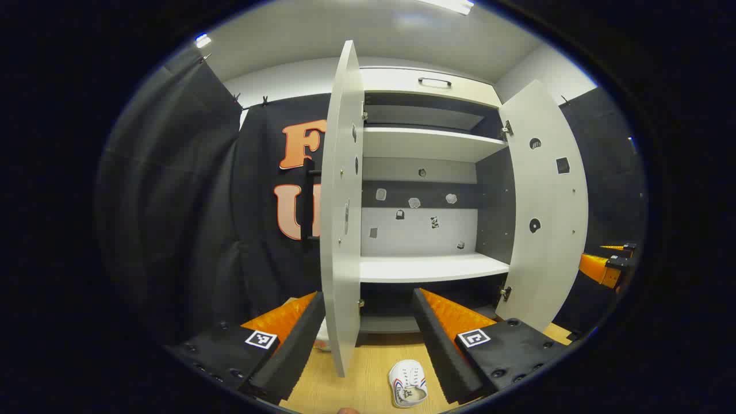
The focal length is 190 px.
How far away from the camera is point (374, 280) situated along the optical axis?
1.424 feet

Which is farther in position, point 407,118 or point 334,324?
point 407,118

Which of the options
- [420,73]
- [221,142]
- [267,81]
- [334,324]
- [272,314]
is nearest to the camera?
[272,314]

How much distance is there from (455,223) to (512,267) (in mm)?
364

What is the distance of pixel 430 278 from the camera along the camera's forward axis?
1.409 feet

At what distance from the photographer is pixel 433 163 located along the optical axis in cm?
76.2

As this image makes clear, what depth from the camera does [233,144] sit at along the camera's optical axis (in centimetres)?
86.9

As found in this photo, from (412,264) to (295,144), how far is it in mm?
897

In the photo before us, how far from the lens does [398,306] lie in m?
0.557

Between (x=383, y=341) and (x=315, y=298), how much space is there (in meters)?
0.552

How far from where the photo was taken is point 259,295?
0.790 meters

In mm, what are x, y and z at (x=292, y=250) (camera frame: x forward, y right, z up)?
(868, -393, -254)

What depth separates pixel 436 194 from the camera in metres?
0.760

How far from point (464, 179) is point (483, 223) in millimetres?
247

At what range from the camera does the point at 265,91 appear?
3.382 ft

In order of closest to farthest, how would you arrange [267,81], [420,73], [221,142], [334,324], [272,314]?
[272,314] < [334,324] < [420,73] < [221,142] < [267,81]

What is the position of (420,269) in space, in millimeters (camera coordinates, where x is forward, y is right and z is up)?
(499, 153, -209)

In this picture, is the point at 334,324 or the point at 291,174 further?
the point at 291,174

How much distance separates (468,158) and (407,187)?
1.047ft

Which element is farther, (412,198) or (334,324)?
(412,198)

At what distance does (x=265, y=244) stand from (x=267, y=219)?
0.501 ft

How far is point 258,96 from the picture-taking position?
1.013 m

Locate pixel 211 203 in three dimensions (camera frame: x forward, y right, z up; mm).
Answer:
(701, -821, 26)
